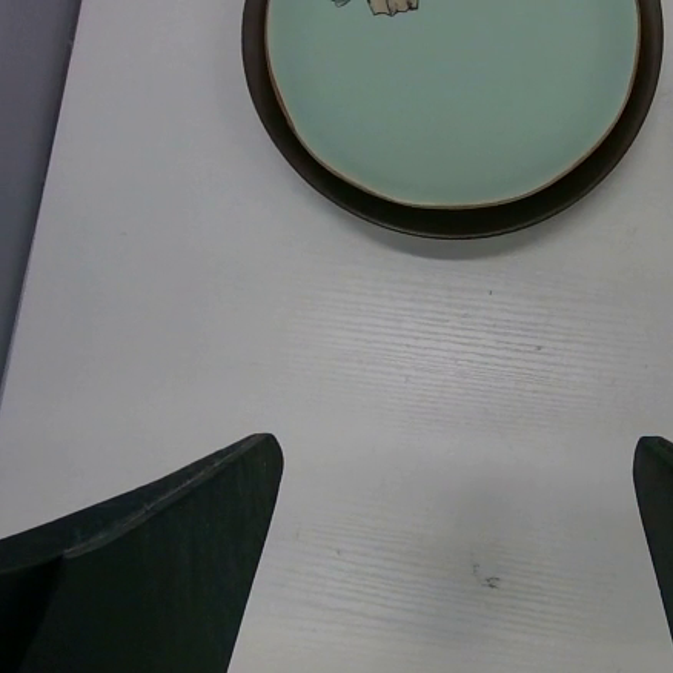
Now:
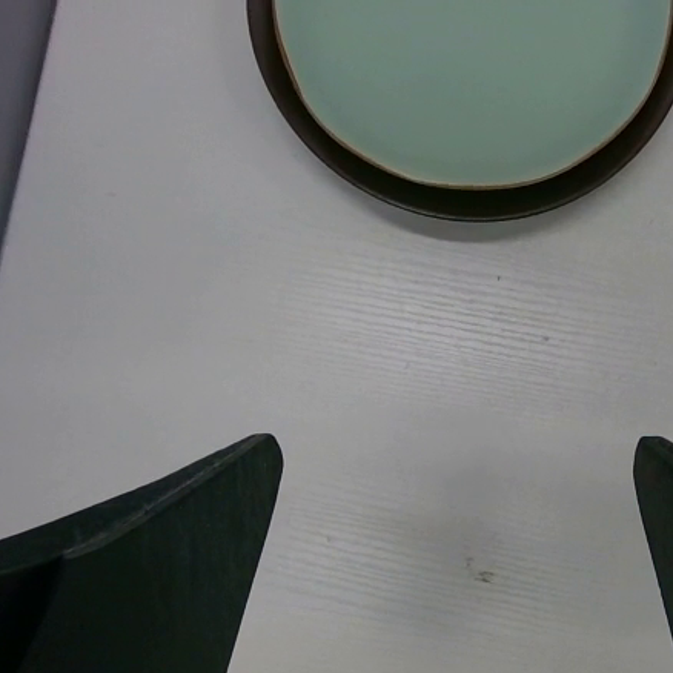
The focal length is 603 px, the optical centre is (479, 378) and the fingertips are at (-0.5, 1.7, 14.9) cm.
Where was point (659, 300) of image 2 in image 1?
[647, 305]
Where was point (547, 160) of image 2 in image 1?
[529, 178]
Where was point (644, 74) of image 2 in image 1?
[617, 93]
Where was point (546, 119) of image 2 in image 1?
[526, 140]
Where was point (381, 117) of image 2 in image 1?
[371, 148]
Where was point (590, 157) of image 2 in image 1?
[569, 173]
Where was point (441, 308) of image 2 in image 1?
[437, 323]
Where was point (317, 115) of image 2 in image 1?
[311, 149]
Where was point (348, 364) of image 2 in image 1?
[349, 382]
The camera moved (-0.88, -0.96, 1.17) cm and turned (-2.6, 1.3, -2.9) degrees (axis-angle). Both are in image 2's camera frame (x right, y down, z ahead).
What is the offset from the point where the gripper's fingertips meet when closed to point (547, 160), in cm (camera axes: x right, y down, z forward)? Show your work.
Match in image 1: (529, 178)
Lens distortion: small
Without the rotation = (529, 178) rotated by (2.6, -1.3, 2.9) degrees = (527, 150)
Shift in x = 527 − 547 = -20 px
Pixels from centre = 527 − 479 = 48 px
Depth = (focal length × move right − pixels from centre × move ahead) ÷ shift = (603 × (-0.88) − 48 × 1.17) ÷ (-20) = (-530.64 − 56.16) ÷ (-20) = -586.8 ÷ (-20) = 29.3 cm
Right of the camera = (x − centre x) × depth ÷ focal length = (547 − 479) × 29.3 ÷ 603 = 3.3 cm
Down from the camera = (y − centre y) × depth ÷ focal length = (160 − 378) × 29.3 ÷ 603 = -10.6 cm
Offset = (right, down, depth) − fingertips = (3.3, -10.6, 29.3) − (-0.5, 1.7, 14.9) = (3.8, -12.3, 14.4) cm
Between the fingers? no
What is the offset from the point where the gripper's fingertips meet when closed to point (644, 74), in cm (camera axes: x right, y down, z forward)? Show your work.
Match in image 1: (617, 93)
Lens distortion: small
Without the rotation = (617, 93) rotated by (2.6, -1.3, 2.9) degrees = (621, 68)
Shift in x = 621 − 644 = -23 px
Pixels from centre = 621 − 479 = 142 px
Depth = (focal length × move right − pixels from centre × move ahead) ÷ shift = (603 × (-0.88) − 142 × 1.17) ÷ (-23) = (-530.64 − 166.14) ÷ (-23) = -696.78 ÷ (-23) = 30.3 cm
Right of the camera ≈ 8.4 cm
Down from the camera ≈ -15.5 cm
Offset = (right, down, depth) − fingertips = (8.4, -15.5, 30.3) − (-0.5, 1.7, 14.9) = (8.9, -17.2, 15.4) cm
Between the fingers? no
